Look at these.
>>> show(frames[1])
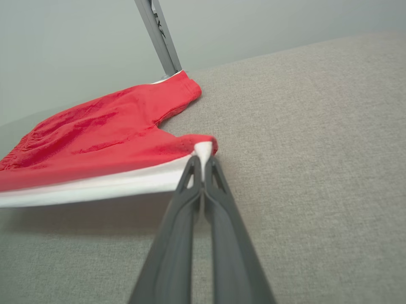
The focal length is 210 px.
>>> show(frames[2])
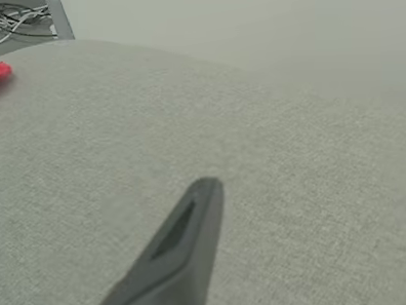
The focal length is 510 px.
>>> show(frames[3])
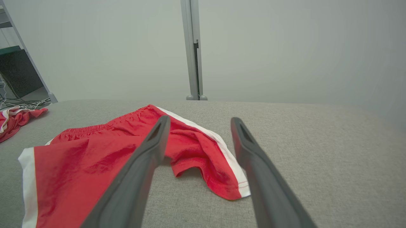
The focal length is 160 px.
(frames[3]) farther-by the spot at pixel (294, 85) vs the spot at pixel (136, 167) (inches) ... 23.3
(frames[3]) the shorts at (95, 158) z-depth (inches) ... 9.7
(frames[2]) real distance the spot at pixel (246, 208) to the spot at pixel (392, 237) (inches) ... 3.2
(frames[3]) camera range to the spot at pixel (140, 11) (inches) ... 25.0
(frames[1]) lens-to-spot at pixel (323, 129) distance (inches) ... 8.7
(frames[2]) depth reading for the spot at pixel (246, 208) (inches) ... 10.9
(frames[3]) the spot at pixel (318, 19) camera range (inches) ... 20.7
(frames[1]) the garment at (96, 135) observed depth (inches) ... 12.3
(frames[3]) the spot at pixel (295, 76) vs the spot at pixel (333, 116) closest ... spot at pixel (333, 116)
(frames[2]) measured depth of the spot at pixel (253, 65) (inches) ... 33.5
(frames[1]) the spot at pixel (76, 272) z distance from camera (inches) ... 7.6
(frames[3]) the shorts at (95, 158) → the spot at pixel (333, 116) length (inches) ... 19.8
